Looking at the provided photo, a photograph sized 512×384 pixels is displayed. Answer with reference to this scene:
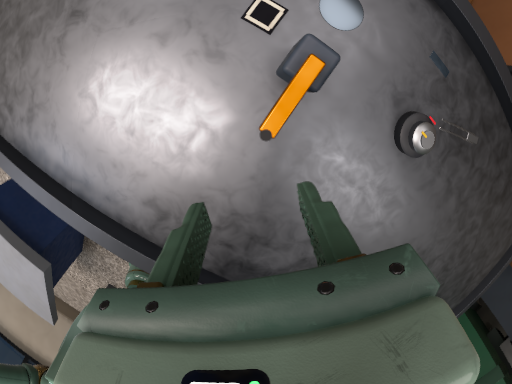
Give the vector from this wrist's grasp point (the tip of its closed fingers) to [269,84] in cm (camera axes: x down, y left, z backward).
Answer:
(-22.4, -2.9, -28.1)

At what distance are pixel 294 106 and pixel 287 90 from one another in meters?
0.03

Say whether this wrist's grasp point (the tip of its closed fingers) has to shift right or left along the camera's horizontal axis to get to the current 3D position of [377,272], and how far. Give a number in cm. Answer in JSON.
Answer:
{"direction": "right", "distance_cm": 3.5}

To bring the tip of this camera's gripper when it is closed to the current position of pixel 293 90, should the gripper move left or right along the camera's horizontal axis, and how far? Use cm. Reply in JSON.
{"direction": "right", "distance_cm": 5.5}

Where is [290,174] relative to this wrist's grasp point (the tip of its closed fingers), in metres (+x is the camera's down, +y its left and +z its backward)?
(-0.048, -0.079, -0.364)

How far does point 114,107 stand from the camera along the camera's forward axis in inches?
17.33

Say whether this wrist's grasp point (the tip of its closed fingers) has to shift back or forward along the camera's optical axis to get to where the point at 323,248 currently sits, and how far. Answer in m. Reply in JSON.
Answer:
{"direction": "back", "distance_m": 0.065}

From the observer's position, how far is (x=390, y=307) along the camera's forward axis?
4.5 centimetres

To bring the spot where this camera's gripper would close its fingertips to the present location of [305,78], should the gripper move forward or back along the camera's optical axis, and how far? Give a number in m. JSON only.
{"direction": "forward", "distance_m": 0.146}

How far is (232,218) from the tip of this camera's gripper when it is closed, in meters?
0.42

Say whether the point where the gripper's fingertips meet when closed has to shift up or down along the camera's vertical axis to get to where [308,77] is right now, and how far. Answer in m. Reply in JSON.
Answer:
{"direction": "up", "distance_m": 0.170}

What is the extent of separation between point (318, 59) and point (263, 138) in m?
0.14

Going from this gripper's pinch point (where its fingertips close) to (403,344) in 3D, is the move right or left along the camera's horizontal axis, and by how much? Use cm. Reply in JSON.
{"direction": "right", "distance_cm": 3.3}

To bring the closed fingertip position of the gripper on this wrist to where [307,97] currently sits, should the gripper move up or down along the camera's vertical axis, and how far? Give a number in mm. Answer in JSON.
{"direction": "up", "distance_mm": 202}

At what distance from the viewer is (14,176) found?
0.44 meters

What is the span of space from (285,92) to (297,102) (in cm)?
2.2

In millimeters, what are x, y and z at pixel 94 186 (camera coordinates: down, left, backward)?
(-15, 431, -522)

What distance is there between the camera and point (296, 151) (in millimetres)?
494

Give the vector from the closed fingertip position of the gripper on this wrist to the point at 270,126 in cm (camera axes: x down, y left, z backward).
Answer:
(-10.3, -2.3, -17.6)

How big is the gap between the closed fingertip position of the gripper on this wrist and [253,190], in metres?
0.38
